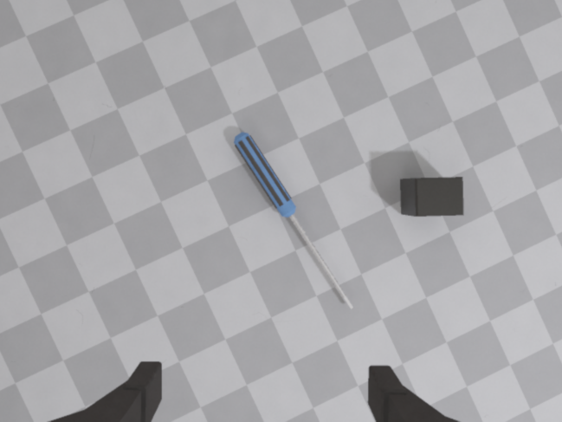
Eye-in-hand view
How far into the scene is the block at (432, 197), counting from the camera?
A. 789 millimeters
B. 1676 millimeters
C. 175 millimeters
D. 371 millimeters
D
How far into the scene is the screwdriver at (278, 196), counting from the camera?
A. 90 millimeters
B. 803 millimeters
C. 187 millimeters
D. 387 millimeters
D
How far into the scene is pixel (510, 413), counting from the camera?
A. 411 millimeters
B. 196 millimeters
A
quick one: wrist camera frame, up or down for the fingers to point at pixel (510, 413)
A. up
B. down
B
How much left-right adjustment before the fingers are lined up with the block at (432, 197)?
A. left 114 millimeters
B. right 114 millimeters
B
In the wrist camera image, what side-to-side and up-down translation aligns the tool tip with the screwdriver at (278, 196)?
A. right 8 millimeters, up 37 millimeters
B. right 8 millimeters, down 37 millimeters
A
Pixel (510, 413) left of the gripper?
A. No
B. Yes
A
